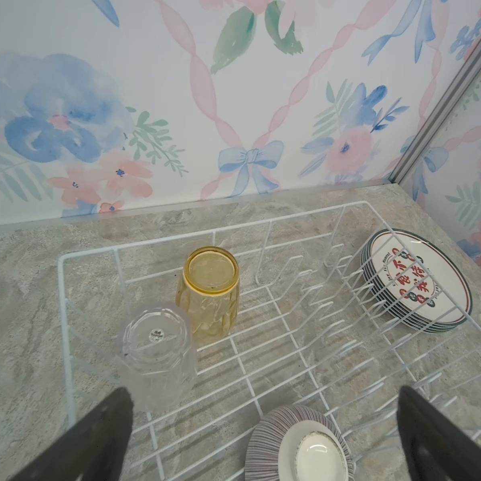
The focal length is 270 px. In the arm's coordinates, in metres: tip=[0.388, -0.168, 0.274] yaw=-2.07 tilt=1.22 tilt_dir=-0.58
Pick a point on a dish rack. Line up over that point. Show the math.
Dish rack: at (316, 348)
Spot straight below the gripper: (203, 478)
Error right in the picture ≈ 0.146 m
Error up in the picture ≈ 0.144 m
Picture right, in the arm's axes = (cos(yaw), sin(yaw)) = (cos(-2.07), sin(-2.07)) = (-0.479, -0.878)
Picture up, in the arm's axes = (-sin(yaw), cos(yaw)) = (0.878, -0.479)
Move = error right × picture right + error up × picture up = 0.146 × (-0.479, -0.878) + 0.144 × (0.878, -0.479) = (0.056, -0.197) m
New position = tip + move = (0.388, -0.168) + (0.056, -0.197) = (0.444, -0.365) m
Distance to move = √(0.056² + (-0.197)²) = 0.205 m
Lined up before moving (within 0.02 m)? 0.205 ≥ 0.02, so no
